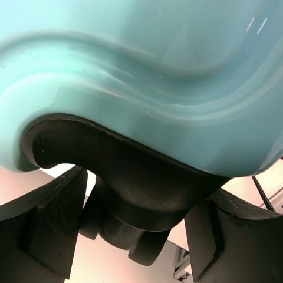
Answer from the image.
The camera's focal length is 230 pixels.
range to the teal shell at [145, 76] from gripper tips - 0.092m
